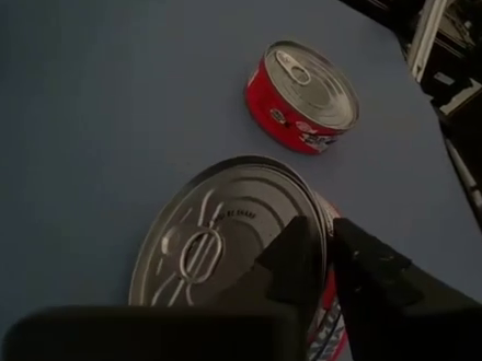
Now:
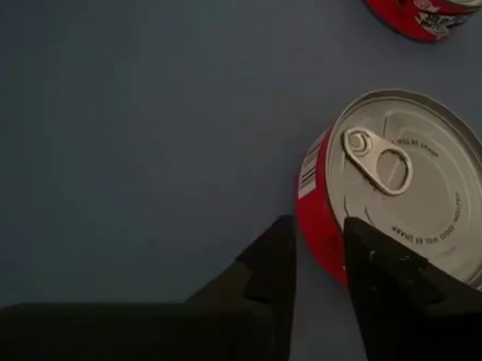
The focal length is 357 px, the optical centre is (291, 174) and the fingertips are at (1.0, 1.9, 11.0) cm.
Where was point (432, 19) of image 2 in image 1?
[312, 138]
